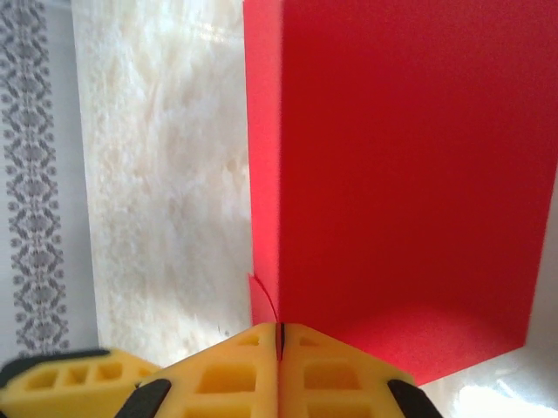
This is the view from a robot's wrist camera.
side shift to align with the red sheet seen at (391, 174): 3.1 cm right
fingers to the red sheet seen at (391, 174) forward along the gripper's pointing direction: 2.3 cm
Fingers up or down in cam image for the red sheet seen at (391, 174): up
